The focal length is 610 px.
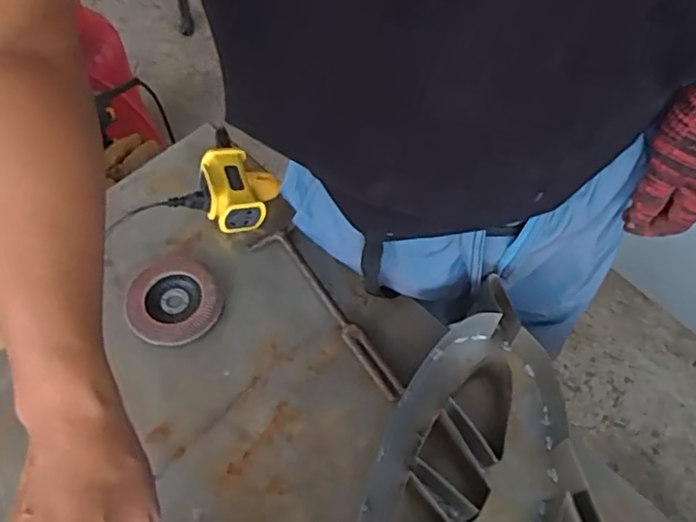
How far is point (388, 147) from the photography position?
1.214 feet

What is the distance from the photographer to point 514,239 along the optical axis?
58.2cm

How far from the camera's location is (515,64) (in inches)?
12.81

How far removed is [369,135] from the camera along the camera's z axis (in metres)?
0.361

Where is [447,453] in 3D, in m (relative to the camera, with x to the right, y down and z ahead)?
(0.089, 0.172, 0.550)

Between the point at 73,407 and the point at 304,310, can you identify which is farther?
the point at 304,310

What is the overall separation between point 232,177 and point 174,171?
99 mm

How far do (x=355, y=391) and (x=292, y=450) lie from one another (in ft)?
0.263

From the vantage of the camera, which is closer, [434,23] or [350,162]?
[434,23]

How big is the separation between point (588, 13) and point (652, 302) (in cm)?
136.9

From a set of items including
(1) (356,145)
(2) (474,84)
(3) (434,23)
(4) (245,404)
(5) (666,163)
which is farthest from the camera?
(4) (245,404)

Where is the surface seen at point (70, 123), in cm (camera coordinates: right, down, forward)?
(-16.7, -8.3, 37.0)

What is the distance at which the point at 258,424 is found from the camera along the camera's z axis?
56.7cm

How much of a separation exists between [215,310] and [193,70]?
1448mm

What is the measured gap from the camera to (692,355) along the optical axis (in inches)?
56.04

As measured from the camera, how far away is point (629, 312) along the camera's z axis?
4.819 feet

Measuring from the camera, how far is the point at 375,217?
1.640ft

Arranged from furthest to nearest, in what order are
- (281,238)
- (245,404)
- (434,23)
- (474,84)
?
(281,238) → (245,404) → (474,84) → (434,23)

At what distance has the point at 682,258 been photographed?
1.524 metres

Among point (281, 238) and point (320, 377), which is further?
point (281, 238)

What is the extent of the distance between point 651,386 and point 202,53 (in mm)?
1542

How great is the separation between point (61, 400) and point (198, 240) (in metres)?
0.342

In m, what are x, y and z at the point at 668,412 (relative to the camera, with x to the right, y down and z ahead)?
(0.713, 0.338, 1.365)
